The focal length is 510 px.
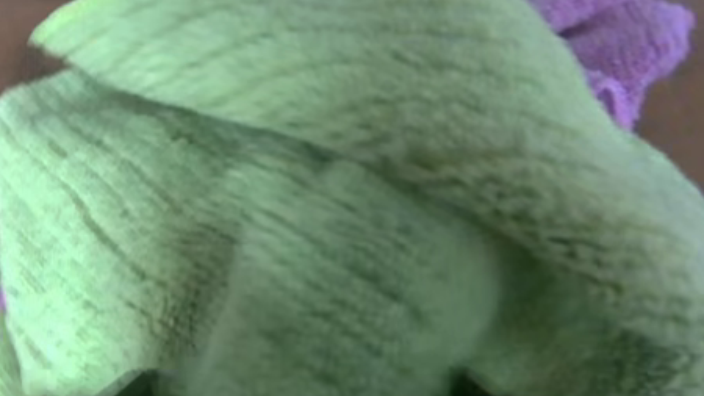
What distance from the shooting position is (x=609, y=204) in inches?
3.63

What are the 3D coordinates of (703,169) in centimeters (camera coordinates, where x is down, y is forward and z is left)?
(-1.2, 23.6, -15.0)

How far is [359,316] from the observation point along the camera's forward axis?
8.9 cm

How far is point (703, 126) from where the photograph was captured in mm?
243

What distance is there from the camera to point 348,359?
0.289ft

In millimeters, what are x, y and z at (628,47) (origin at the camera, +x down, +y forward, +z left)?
(-47, 172, -86)

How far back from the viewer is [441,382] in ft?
0.297

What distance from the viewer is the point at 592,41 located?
0.173 metres

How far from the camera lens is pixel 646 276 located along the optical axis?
9.0 centimetres

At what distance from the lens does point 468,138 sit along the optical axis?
9.3 centimetres

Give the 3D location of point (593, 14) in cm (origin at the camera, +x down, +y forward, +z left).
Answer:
(-6.0, 17.9, -7.8)

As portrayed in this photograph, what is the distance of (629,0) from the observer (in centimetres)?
18.2
